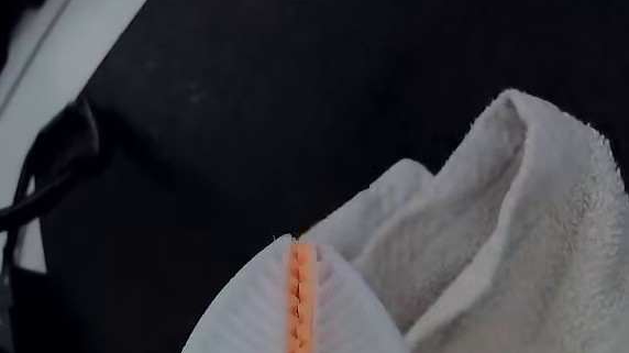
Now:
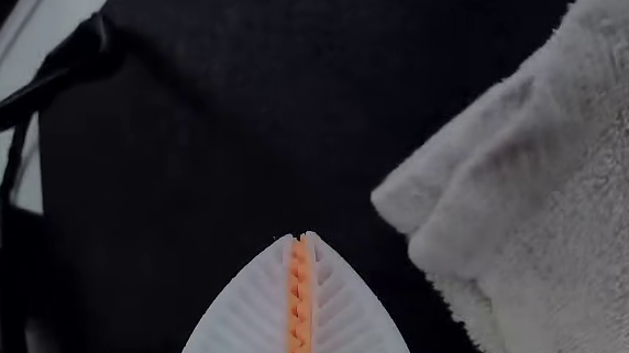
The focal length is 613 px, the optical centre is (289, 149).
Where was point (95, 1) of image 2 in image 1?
[79, 78]
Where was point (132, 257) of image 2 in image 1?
[128, 312]
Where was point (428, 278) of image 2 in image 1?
hidden
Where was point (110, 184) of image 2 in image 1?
[105, 249]
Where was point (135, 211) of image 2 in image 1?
[128, 273]
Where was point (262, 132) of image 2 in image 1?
[225, 210]
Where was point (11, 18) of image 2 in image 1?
[0, 83]
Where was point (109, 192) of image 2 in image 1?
[104, 257]
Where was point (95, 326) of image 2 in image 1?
out of view
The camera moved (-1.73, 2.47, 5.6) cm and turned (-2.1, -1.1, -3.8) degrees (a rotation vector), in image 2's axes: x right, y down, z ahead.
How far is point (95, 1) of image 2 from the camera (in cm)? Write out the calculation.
Match in image 1: (79, 78)
Lens distortion: too large to triangulate
Depth by eye: about 47.5 cm
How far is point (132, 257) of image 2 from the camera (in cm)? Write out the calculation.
Match in image 1: (128, 312)
Lens distortion: too large to triangulate
Depth by eye: about 30.0 cm
